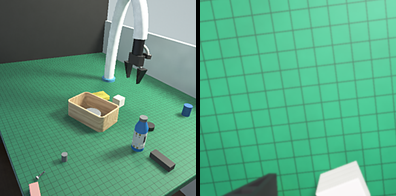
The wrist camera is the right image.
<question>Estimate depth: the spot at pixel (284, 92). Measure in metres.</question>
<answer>It's 0.258 metres away.</answer>
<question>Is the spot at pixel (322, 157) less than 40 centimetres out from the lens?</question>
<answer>yes</answer>
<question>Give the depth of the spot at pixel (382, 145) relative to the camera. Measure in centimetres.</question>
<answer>Estimated at 23.9 centimetres.</answer>
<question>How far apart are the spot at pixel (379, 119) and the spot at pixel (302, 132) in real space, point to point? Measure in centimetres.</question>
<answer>Straight line: 9.3 centimetres.</answer>
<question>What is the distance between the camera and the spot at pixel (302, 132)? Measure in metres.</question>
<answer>It's about 0.259 metres away.</answer>
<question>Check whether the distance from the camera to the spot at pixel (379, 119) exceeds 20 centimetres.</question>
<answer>yes</answer>
